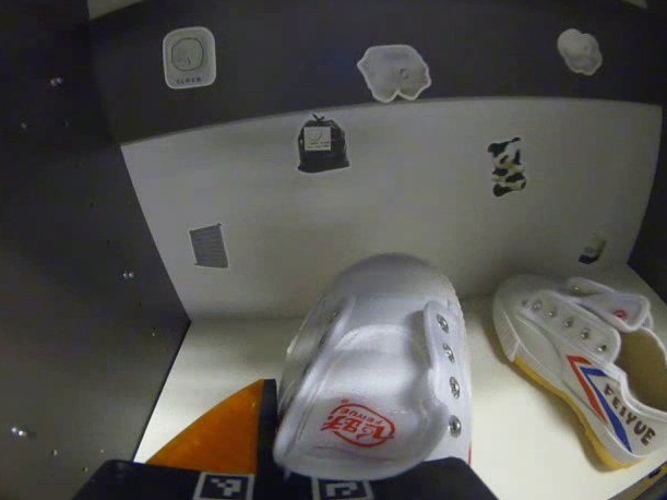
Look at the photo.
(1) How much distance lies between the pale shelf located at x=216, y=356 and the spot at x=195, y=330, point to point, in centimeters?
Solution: I get 4.2 cm.
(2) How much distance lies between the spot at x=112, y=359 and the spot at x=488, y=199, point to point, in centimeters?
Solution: My estimate is 28.8 cm.
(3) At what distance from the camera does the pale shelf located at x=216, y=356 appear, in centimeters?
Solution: I'd estimate 27.8 cm.
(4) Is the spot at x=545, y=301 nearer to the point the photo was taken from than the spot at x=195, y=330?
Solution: Yes.
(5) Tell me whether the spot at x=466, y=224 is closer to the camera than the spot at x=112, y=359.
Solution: No.
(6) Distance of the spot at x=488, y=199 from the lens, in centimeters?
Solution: 24.4 cm from the camera.
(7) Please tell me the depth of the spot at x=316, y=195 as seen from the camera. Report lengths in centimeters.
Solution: I'd say 24.2 cm.
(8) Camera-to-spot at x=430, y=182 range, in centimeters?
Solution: Its depth is about 23.6 cm.
